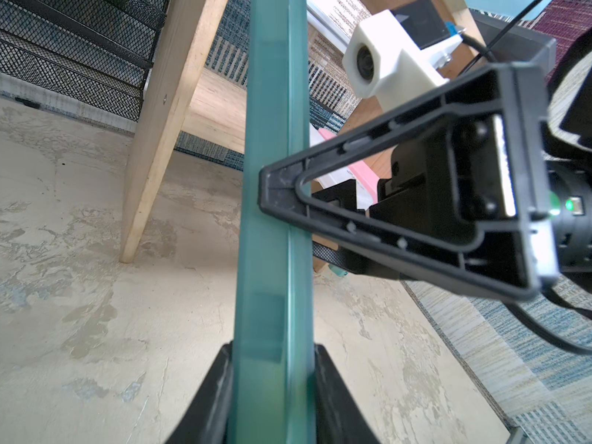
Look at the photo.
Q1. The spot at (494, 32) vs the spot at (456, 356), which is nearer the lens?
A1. The spot at (494, 32).

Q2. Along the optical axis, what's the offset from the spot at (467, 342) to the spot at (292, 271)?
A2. Approximately -64.5 cm.

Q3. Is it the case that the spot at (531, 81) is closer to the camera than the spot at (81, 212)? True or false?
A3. True.

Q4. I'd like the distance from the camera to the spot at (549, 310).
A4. Approximately 62.7 cm.

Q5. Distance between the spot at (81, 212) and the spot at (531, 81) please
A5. Approximately 44.9 cm.

